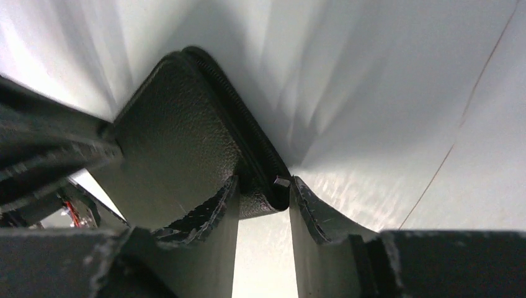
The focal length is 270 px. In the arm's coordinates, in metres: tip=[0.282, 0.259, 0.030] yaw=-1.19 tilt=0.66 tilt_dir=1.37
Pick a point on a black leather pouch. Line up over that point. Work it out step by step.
Black leather pouch: pixel (185, 130)
Spot straight below the gripper: (264, 180)
Gap right in the image ≈ -0.055 m
Gap up in the image ≈ 0.018 m
Image right, in the arm's axes = (cos(yaw), sin(yaw)) = (cos(-1.19), sin(-1.19)) = (0.372, -0.928)
Image up, in the arm's axes = (-sin(yaw), cos(yaw)) = (0.928, 0.372)
Move = gap right · image right + gap up · image up = -0.055 · (0.372, -0.928) + 0.018 · (0.928, 0.372) = (-0.004, 0.058) m
New position = tip + move = (0.282, 0.259) + (-0.004, 0.058) = (0.278, 0.317) m
Distance to move = √((-0.004)² + 0.058²) = 0.058 m
Lined up already (within 0.02 m)? 0.058 ≥ 0.02, so no
